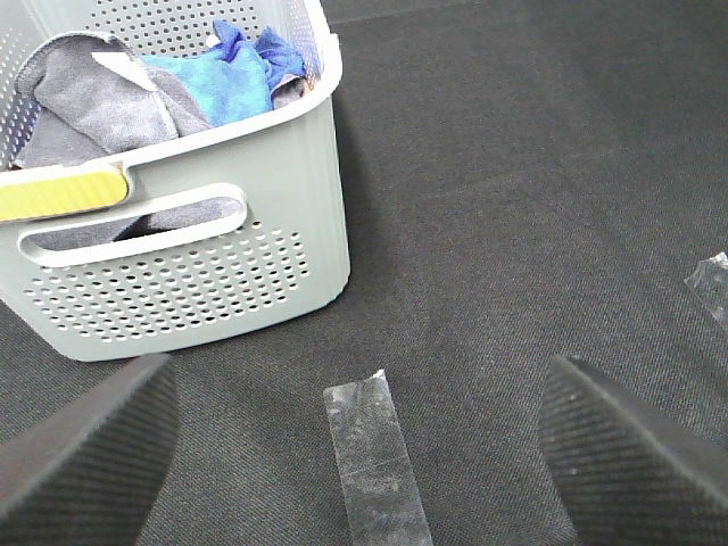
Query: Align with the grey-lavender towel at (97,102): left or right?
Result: left
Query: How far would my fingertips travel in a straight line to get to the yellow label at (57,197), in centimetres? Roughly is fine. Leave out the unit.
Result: 21
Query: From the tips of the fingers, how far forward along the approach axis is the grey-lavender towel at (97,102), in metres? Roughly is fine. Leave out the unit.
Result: 0.33
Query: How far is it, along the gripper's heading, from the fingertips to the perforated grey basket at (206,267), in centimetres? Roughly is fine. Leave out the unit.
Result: 22
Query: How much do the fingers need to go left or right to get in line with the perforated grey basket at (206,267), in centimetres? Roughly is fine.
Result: left: 9
